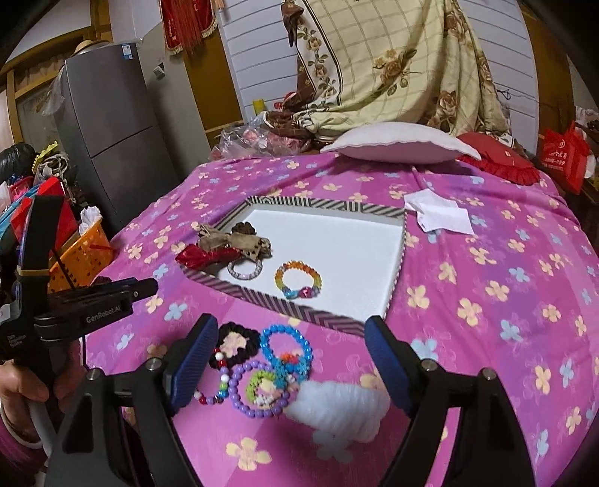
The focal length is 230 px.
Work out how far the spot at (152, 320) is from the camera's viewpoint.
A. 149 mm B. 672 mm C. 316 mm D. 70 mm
C.

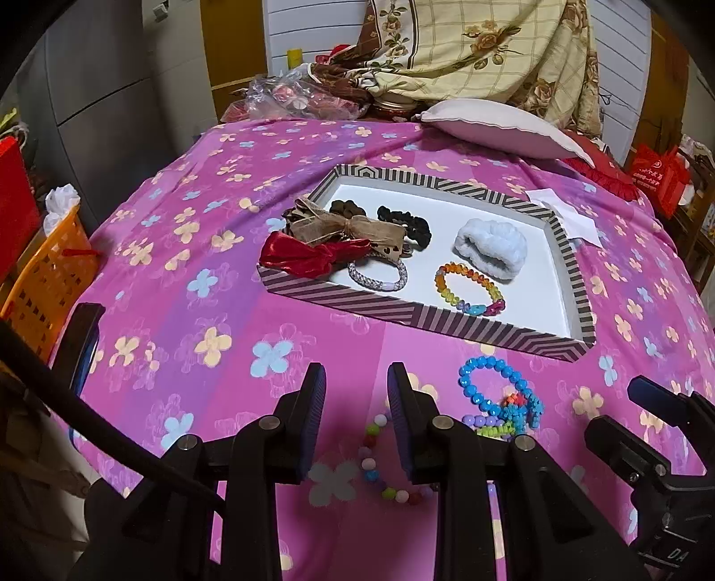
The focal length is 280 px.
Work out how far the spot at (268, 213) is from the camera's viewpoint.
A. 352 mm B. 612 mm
A.

